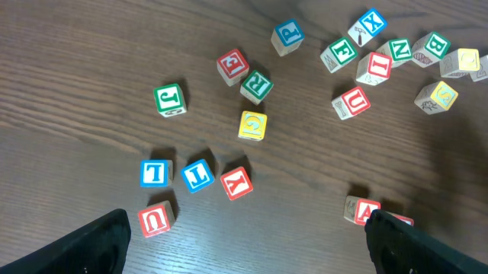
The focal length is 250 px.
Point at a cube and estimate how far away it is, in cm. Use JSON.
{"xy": [339, 53], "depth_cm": 31.1}
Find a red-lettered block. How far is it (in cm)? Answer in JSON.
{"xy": [236, 182], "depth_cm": 28.6}
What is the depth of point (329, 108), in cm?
33.5
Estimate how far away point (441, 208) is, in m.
0.334
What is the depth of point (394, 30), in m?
0.354
